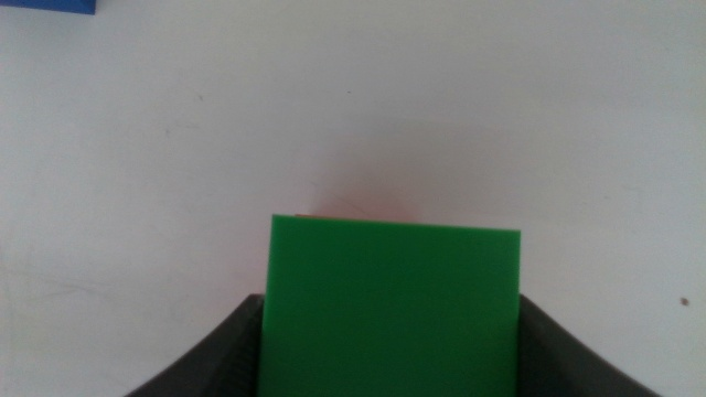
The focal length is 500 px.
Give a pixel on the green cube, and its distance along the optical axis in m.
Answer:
[392,298], 0.101 m

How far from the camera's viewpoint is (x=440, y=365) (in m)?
0.099

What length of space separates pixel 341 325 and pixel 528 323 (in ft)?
0.122

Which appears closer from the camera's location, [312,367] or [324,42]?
[312,367]

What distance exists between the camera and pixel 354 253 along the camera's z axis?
0.335ft

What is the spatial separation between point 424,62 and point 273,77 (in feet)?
0.222

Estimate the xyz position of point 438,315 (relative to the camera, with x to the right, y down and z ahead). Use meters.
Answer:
(0.019, 0.023, 0.101)

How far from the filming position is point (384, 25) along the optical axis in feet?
0.735

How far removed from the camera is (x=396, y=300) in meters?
0.101

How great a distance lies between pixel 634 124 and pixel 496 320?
168mm

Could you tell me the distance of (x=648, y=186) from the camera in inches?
8.75

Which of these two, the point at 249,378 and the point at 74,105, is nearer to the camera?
the point at 249,378

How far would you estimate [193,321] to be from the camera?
20.8cm

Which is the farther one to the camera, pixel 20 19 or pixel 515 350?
pixel 20 19

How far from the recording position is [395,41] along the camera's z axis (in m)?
0.224

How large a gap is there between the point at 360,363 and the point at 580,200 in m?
0.161

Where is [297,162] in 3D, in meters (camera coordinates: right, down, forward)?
(-0.021, -0.017, 0.216)

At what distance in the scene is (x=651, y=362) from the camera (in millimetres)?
214
